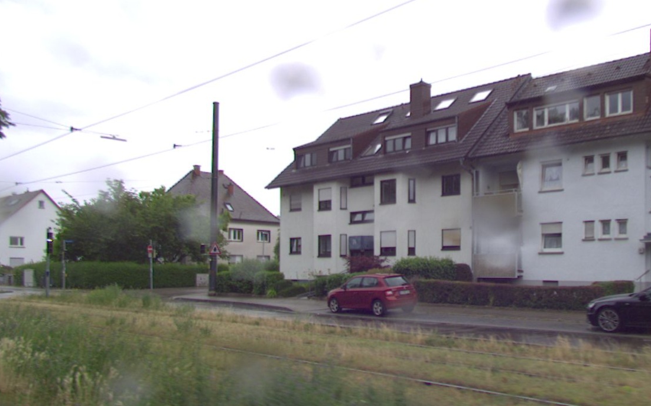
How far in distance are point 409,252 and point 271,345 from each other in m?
19.5

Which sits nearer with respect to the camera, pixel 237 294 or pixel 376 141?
pixel 237 294

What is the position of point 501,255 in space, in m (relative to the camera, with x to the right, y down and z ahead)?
(8.86, 2.56, 28.81)

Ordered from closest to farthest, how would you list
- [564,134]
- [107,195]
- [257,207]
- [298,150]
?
1. [564,134]
2. [298,150]
3. [107,195]
4. [257,207]

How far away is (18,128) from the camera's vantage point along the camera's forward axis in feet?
44.6

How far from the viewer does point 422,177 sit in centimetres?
3138

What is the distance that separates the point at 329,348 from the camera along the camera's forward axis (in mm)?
11609

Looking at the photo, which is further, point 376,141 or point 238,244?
point 238,244

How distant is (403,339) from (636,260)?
46.8ft

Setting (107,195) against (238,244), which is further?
(238,244)

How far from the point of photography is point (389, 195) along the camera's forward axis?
3420cm

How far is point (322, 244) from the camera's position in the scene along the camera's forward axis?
36.4 meters

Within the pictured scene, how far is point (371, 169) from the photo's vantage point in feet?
110

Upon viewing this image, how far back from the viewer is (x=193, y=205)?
58939mm

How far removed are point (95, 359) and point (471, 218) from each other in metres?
22.4

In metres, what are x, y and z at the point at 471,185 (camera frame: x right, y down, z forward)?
(7.30, -0.90, 28.98)

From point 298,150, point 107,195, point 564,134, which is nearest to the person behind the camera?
point 564,134

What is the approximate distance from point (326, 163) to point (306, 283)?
7.54 meters

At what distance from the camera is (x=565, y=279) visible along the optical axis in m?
24.7

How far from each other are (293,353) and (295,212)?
28085mm

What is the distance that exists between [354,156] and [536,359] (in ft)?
87.0

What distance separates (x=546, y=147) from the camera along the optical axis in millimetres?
25479

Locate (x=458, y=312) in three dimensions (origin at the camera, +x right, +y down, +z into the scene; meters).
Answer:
(5.34, 4.26, 22.99)
